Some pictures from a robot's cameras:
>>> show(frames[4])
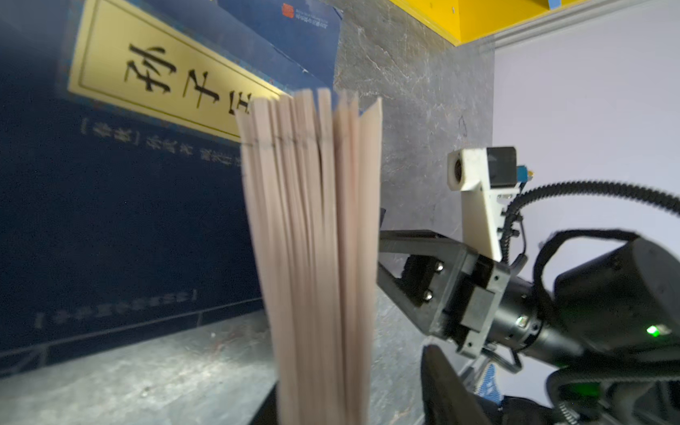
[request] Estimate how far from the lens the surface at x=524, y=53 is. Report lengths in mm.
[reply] About 665 mm.
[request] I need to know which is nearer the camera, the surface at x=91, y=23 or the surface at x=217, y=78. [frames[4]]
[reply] The surface at x=91, y=23.
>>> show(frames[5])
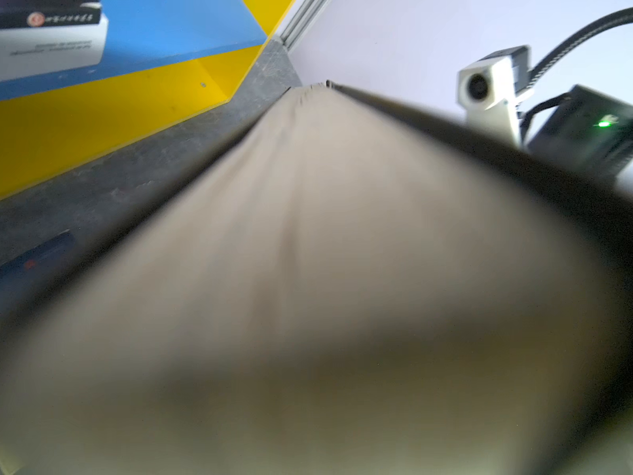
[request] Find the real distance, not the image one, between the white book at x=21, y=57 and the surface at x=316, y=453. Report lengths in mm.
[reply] About 265 mm.
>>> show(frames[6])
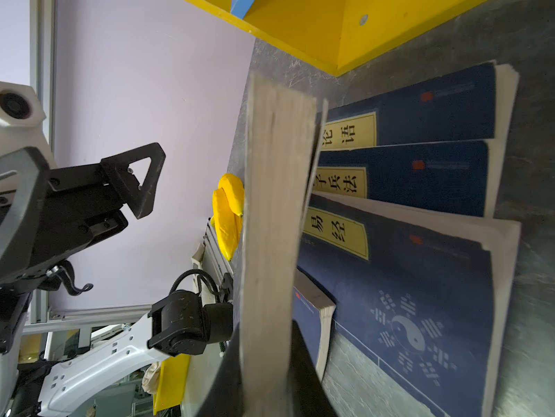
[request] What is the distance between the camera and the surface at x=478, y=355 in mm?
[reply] About 133 mm.
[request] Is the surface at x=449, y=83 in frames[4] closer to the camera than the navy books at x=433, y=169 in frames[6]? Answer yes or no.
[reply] No.
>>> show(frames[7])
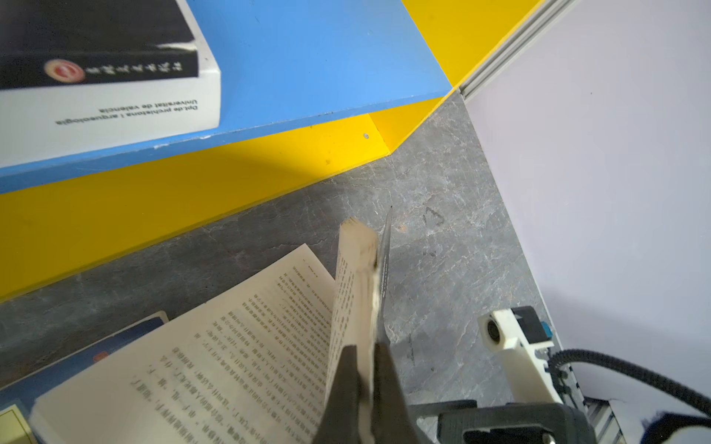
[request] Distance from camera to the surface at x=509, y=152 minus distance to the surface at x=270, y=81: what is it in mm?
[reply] About 411 mm.
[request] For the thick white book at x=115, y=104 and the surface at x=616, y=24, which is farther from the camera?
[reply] The surface at x=616, y=24.
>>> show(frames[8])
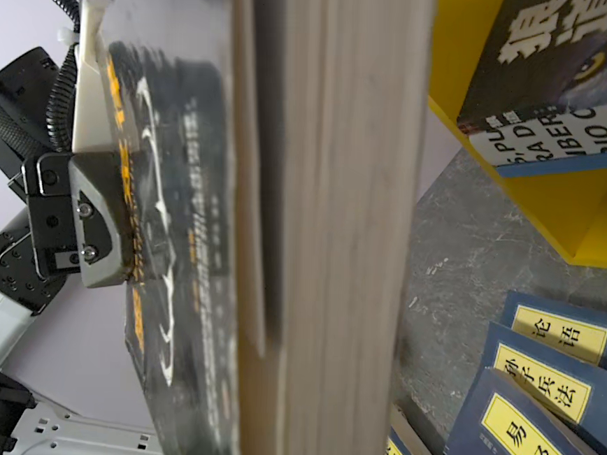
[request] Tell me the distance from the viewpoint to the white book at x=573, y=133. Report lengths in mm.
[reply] About 330 mm.
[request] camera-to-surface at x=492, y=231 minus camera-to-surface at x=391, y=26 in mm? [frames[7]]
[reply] About 217 mm.
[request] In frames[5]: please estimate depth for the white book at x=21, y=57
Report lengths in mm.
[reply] About 164 mm.
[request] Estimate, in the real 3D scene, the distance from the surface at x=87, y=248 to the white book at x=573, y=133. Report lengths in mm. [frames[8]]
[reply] About 320 mm.
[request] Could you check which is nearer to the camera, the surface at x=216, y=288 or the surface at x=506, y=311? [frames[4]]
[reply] The surface at x=216, y=288.
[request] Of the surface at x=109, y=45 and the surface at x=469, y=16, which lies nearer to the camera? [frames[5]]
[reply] The surface at x=109, y=45.
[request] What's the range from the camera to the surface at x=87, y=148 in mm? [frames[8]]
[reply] About 272 mm.
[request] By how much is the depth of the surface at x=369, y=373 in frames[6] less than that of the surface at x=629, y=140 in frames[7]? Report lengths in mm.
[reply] 224 mm.
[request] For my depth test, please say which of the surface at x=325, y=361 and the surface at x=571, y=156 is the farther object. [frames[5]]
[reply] The surface at x=571, y=156.
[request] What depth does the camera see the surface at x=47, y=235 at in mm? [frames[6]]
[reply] About 168 mm.
